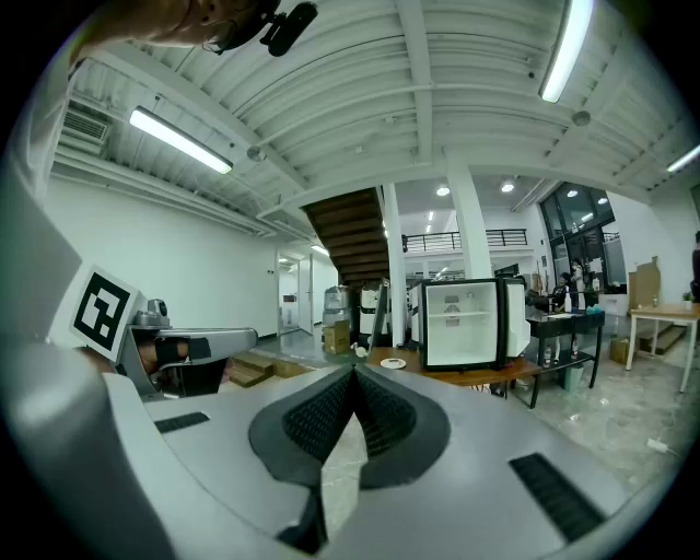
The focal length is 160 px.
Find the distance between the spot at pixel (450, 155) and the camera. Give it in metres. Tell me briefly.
Close to 2.09 m.
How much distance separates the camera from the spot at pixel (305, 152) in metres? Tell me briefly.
Roughly 2.24 m.
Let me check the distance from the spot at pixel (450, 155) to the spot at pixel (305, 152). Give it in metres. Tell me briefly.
Around 2.41 m, point to point.
